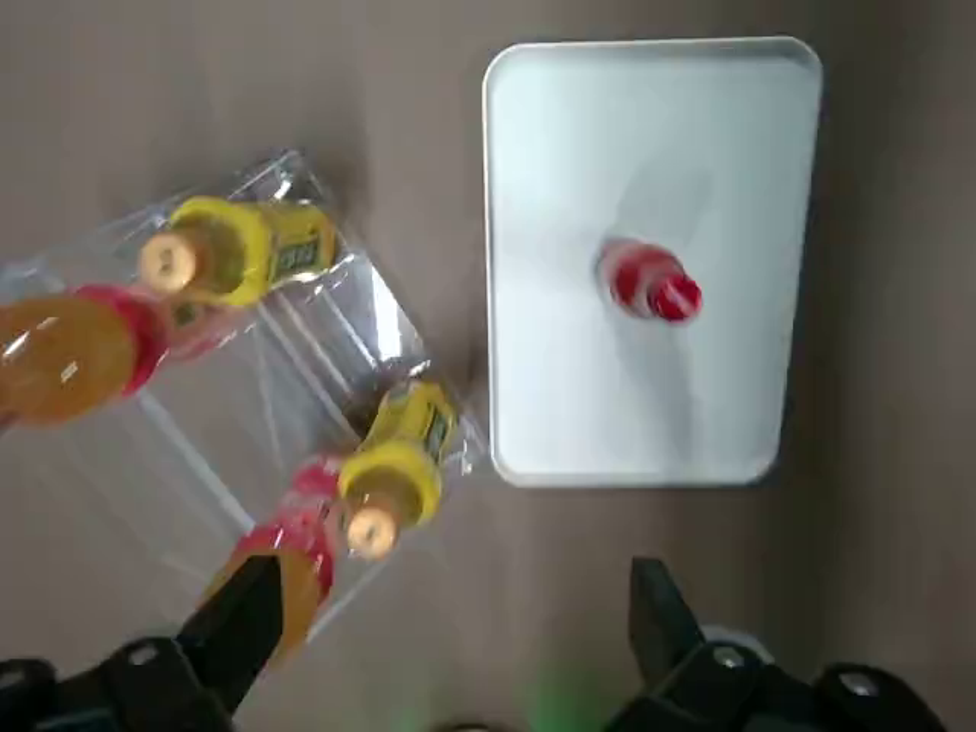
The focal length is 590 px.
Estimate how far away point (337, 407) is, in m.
0.57
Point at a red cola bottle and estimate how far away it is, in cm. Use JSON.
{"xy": [651, 285], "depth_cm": 36.5}
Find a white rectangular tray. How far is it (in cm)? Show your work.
Pixel: (642, 421)
Opposite edges: (652, 41), (652, 487)
Size in the image = 487 − 41 = 446 px
True size ≈ 39.3 cm
Distance = focal length × true size / size in the image = 590 × 39.3 / 446 = 52.0 cm
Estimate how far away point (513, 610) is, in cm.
62.6
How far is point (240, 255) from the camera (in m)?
0.35
